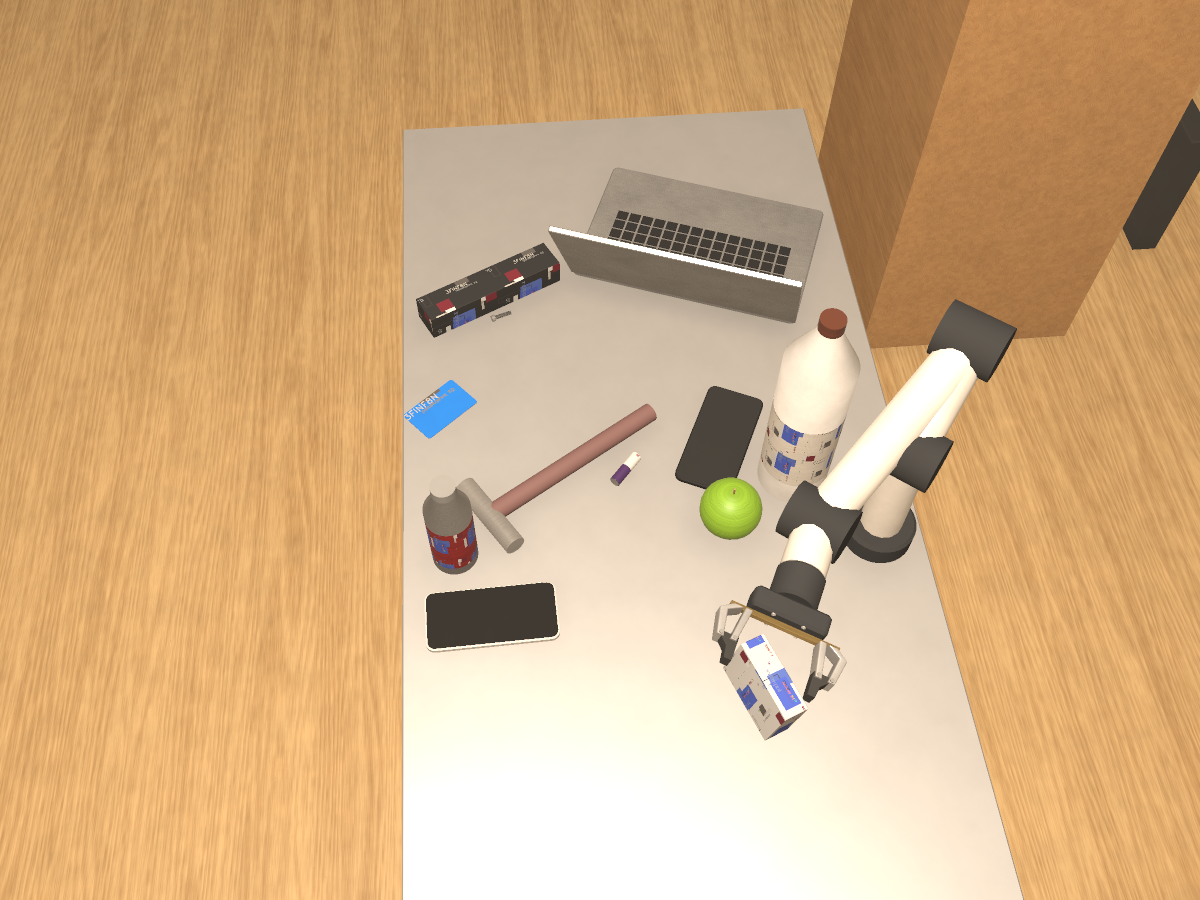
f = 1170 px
* **the laptop at (699, 235) camera depth:** 1.74 m
* **spatial distance pixel (1061, 675) to the battery at (625, 468):** 1.19 m
* **the phone at (491, 617) camera range:** 1.40 m
* **distance camera to the battery at (625, 468):** 1.51 m
* **the bottle at (809, 407) observed depth:** 1.33 m
* **camera-to-pixel (414, 410) distance:** 1.57 m
* **distance from pixel (619, 263) to the bottle at (809, 407):** 0.38 m
* **farther from viewpoint pixel (698, 863) vs pixel (834, 205):** pixel (834, 205)
